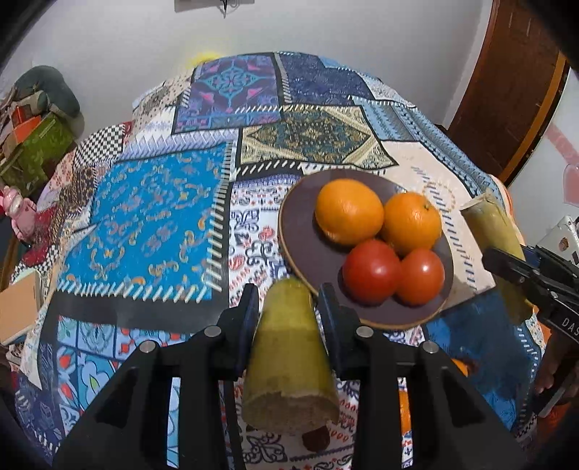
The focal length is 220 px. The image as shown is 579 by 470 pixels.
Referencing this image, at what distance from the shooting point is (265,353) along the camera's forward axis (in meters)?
0.082

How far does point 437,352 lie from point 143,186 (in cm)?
37.2

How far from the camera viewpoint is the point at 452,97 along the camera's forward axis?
55.30 inches

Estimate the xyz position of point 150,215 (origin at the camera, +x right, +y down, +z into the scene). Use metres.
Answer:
(-0.155, -0.020, 0.211)

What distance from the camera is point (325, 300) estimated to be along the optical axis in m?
0.103

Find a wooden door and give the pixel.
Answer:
[507, 90]

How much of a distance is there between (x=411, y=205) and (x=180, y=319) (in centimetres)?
22.4

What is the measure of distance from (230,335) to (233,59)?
0.565 metres

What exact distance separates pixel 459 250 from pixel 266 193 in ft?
0.813

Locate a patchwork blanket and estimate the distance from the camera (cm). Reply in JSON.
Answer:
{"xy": [145, 217], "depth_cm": 21.0}

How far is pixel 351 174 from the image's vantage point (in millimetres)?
259

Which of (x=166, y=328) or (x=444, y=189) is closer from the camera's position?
(x=166, y=328)

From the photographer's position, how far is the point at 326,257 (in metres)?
0.197

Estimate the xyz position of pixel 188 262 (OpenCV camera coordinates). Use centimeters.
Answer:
(-9.0, 2.6, 18.1)

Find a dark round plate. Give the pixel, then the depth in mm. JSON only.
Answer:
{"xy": [293, 231], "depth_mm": 196}

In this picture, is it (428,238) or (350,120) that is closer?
(428,238)

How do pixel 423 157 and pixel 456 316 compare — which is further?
pixel 423 157

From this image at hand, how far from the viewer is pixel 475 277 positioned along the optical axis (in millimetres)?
201

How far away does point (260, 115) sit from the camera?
364 millimetres

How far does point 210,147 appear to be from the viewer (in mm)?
327
